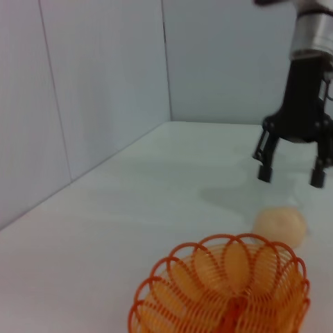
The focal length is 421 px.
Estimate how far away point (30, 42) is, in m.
0.561
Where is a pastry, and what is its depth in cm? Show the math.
Location: (281, 225)
Edge pixels: (257, 214), (307, 233)
Size in pixels = sqrt((307 - 257)^2 + (233 - 214)^2) = 53 px
Physical size ≈ 6.0 cm
Depth = focal length * physical size / size in pixels = 421 * 6.0 / 53 = 47.7 cm
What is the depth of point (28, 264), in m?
0.474
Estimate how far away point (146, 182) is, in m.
0.670
